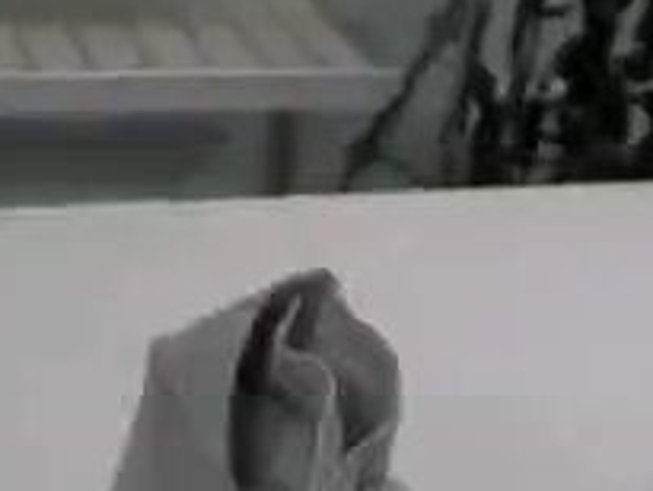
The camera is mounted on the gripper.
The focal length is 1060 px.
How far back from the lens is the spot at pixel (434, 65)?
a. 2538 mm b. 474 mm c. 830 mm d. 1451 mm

d. 1451 mm

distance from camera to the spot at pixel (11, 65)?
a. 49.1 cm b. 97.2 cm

b. 97.2 cm

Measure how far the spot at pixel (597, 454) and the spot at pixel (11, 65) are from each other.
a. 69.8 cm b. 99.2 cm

a. 69.8 cm

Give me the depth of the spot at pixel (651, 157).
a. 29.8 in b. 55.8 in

b. 55.8 in

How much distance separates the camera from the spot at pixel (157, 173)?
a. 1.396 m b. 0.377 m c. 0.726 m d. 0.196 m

a. 1.396 m

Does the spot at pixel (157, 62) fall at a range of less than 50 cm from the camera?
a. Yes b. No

b. No

